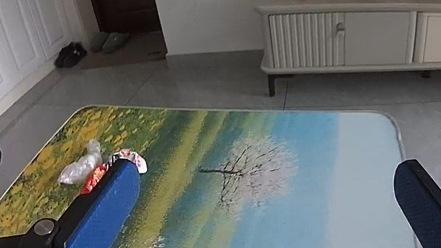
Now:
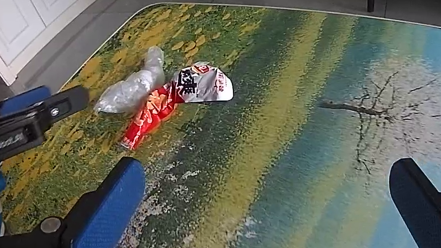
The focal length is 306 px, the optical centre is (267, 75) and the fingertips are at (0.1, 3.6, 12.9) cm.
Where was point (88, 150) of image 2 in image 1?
[54, 209]
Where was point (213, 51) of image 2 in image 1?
[133, 142]
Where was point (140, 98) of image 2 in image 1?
[88, 173]
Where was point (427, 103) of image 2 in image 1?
[269, 163]
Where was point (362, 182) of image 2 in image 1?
[224, 212]
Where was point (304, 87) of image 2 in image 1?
[190, 161]
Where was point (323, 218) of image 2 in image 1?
[202, 232]
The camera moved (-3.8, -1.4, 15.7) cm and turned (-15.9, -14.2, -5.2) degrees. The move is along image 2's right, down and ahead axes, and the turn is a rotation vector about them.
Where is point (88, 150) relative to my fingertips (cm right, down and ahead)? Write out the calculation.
In image 1: (54, 209)
Lens distortion: too large to triangulate
Depth: about 25.7 cm
Right of the camera: about -17.5 cm
Down from the camera: about 7.3 cm
Offset = (right, down, depth) - fingertips = (-17.5, 7.3, 25.7) - (0.1, 3.6, 12.9) = (-17.6, 3.7, 12.8) cm
Between the fingers? no
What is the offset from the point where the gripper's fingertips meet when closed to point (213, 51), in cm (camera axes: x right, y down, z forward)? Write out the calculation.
In image 1: (133, 142)
Lens distortion: too large to triangulate
Depth: about 32.7 cm
Right of the camera = (x - centre x) * depth / focal length = (213 - 267) * 32.7 / 306 = -5.8 cm
Down from the camera = (y - centre y) * depth / focal length = (51 - 75) * 32.7 / 306 = -2.6 cm
Offset = (right, down, depth) - fingertips = (-5.8, -2.6, 32.7) - (0.1, 3.6, 12.9) = (-5.9, -6.2, 19.8) cm
Between the fingers? no
